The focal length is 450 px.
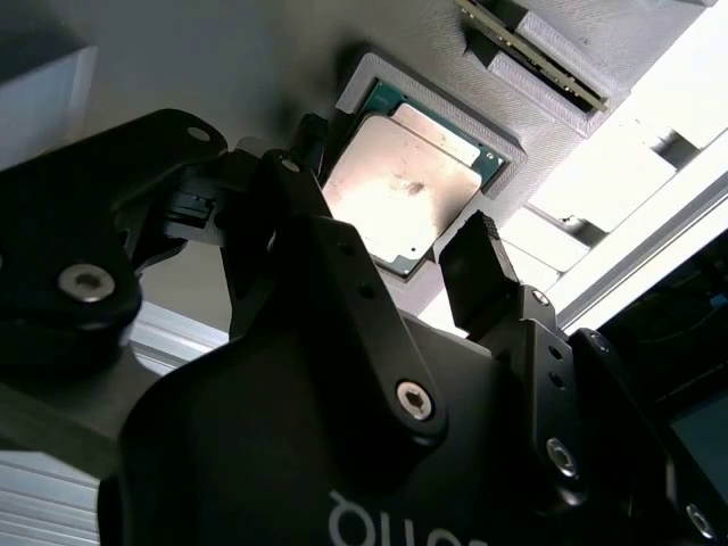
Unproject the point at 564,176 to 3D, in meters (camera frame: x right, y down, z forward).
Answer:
(0.073, -0.034, 0.161)

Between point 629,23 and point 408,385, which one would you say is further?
point 629,23

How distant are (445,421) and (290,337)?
0.030 meters

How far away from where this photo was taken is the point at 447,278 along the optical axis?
0.151m

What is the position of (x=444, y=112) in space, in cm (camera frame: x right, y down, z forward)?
(2.4, -4.5, 12.8)

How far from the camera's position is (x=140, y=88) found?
0.136 metres

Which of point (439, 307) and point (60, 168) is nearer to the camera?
point (60, 168)

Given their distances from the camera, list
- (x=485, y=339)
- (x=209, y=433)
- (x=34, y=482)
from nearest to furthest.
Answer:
1. (x=209, y=433)
2. (x=485, y=339)
3. (x=34, y=482)

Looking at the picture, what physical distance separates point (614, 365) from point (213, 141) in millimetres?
111

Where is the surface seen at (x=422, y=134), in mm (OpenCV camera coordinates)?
(18, -39, 130)

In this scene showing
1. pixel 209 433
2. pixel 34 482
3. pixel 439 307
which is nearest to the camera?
pixel 209 433

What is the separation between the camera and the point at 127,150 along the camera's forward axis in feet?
0.294

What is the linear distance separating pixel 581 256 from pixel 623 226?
0.74 inches

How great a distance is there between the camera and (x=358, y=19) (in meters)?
0.124

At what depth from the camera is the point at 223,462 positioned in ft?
0.188

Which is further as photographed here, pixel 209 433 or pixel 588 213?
pixel 588 213

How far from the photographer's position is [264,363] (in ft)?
0.240

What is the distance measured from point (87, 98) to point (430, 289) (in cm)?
13.6

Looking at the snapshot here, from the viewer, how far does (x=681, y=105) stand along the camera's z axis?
0.475ft

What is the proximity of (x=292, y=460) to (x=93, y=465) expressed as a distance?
0.027 m

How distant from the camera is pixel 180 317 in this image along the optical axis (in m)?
0.206

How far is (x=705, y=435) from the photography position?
1010mm

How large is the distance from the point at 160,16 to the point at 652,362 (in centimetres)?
165.5
